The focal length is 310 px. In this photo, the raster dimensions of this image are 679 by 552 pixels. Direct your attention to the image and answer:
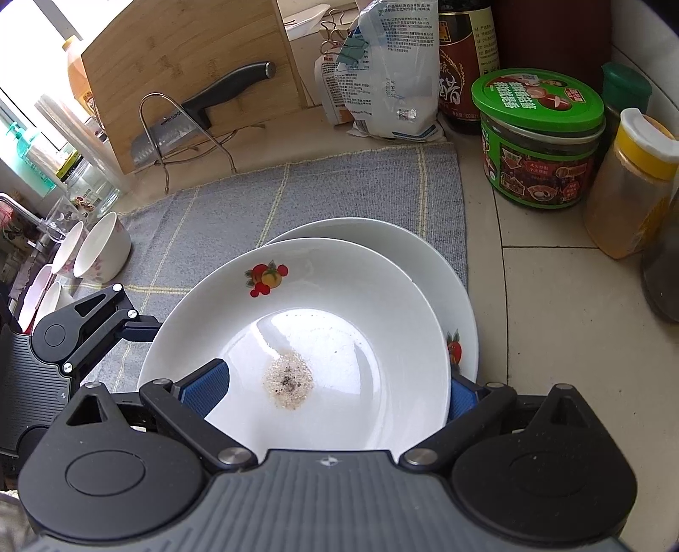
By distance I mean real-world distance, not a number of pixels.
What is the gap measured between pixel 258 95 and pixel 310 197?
0.437ft

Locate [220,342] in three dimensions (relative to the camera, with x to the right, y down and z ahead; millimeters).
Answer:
(-63, 33, 174)

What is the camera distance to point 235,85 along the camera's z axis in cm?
26.7

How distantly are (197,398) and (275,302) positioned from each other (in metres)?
0.082

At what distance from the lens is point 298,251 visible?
0.538 ft

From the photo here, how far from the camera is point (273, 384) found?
0.153 metres

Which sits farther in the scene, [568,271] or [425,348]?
[568,271]

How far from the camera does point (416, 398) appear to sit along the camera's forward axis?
11.3 centimetres

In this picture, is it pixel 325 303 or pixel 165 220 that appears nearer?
pixel 325 303

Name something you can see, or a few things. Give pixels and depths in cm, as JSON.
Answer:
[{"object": "brown crumb stain", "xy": [289, 381], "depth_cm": 15.2}, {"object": "green-lidded jar", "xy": [539, 140], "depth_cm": 14.3}, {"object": "knife", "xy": [199, 106], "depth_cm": 29.6}]

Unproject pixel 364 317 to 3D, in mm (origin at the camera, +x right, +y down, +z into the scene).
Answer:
(16, 14, 146)

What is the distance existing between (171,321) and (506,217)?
0.773ft

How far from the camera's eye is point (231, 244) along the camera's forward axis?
292 millimetres

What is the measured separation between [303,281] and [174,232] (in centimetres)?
26.2

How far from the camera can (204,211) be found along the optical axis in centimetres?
34.7

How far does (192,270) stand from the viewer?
0.297 m

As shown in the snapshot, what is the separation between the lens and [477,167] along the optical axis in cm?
23.4
